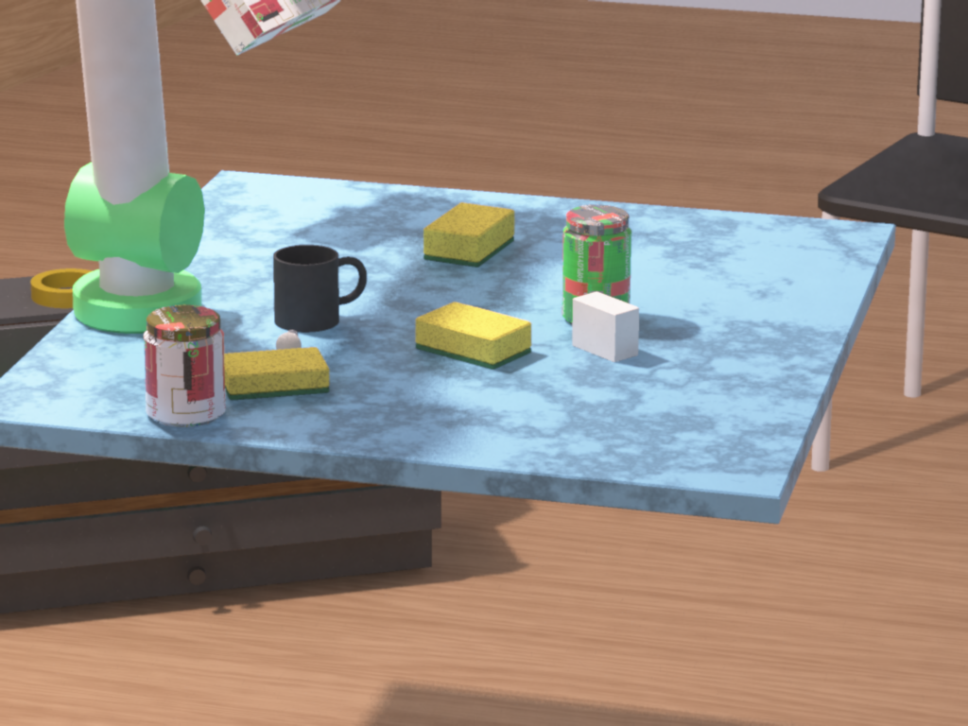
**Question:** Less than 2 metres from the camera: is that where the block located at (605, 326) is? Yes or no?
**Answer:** No.

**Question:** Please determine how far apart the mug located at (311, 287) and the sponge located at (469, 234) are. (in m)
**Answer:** 0.29

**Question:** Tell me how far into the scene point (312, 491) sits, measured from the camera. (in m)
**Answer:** 5.13

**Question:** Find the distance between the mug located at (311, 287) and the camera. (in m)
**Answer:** 3.80

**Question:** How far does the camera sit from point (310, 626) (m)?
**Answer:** 4.92

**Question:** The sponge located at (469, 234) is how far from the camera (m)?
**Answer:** 4.02

